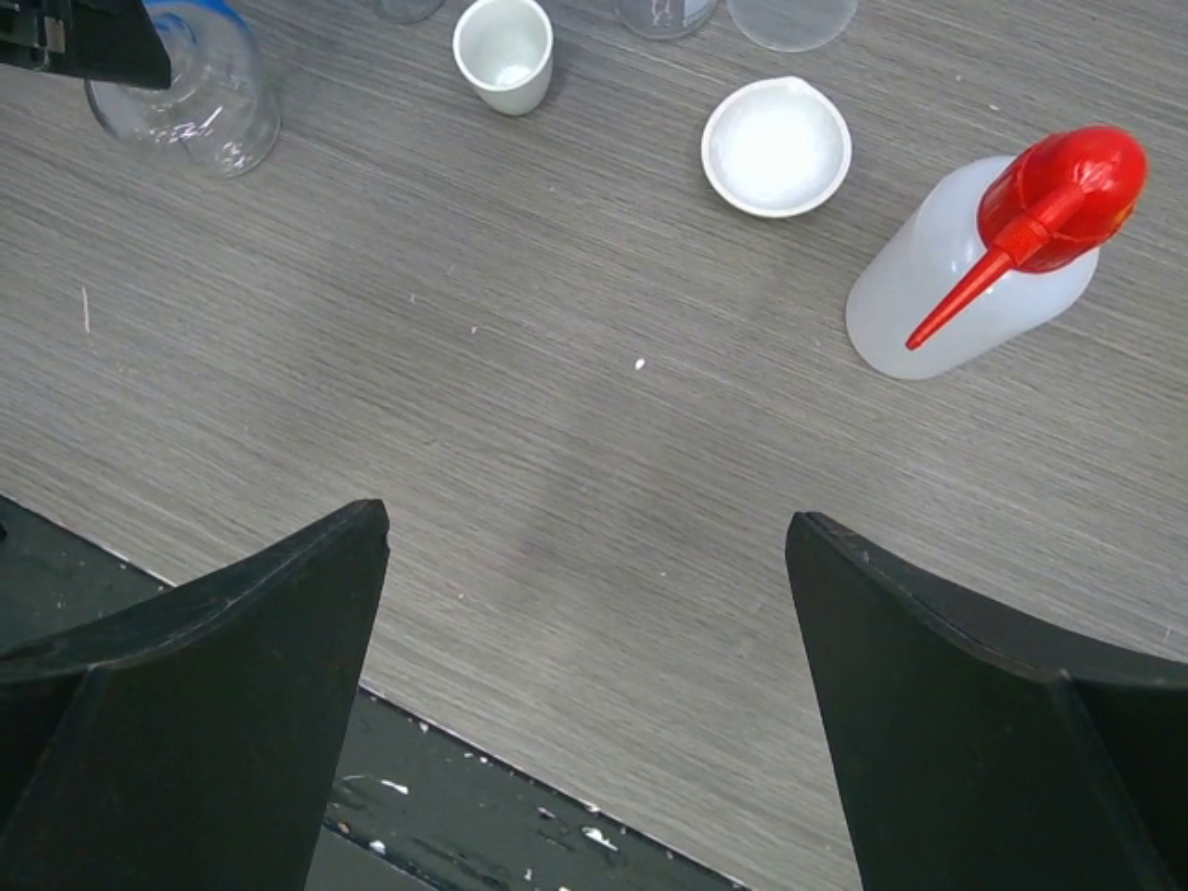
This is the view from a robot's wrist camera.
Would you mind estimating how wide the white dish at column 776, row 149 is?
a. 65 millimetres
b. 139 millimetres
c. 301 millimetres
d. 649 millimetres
a.
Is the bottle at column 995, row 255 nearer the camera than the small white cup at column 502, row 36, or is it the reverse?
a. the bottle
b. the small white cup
a.
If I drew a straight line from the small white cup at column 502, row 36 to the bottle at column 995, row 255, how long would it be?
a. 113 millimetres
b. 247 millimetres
b.
